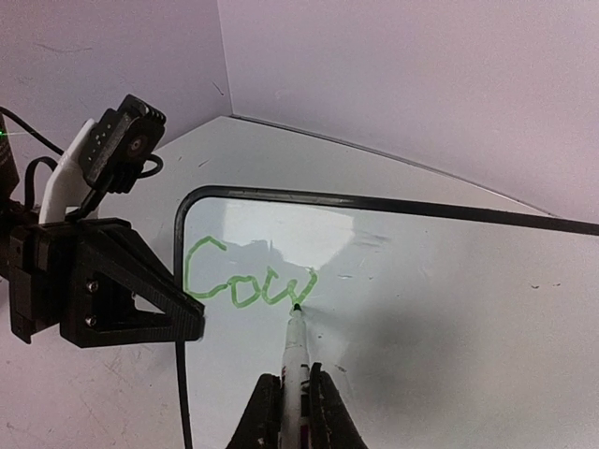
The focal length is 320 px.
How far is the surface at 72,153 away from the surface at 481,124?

approximately 0.537 m

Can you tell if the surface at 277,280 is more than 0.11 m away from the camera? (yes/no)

yes

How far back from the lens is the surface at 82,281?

approximately 0.143 m

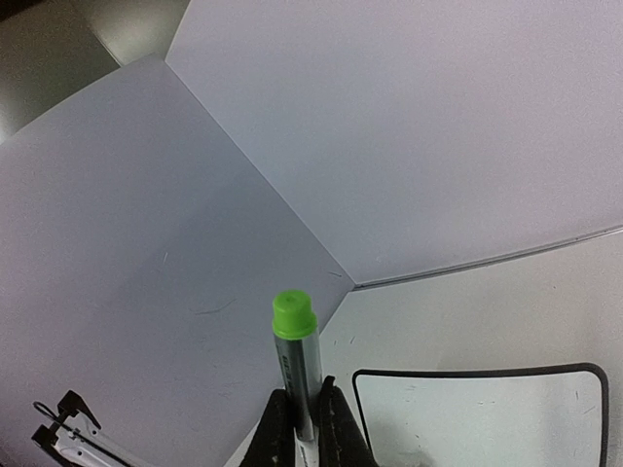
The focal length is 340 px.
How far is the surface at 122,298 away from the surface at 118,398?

approximately 0.236 m

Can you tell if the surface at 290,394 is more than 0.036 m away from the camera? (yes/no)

yes

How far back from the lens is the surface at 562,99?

approximately 0.390 m

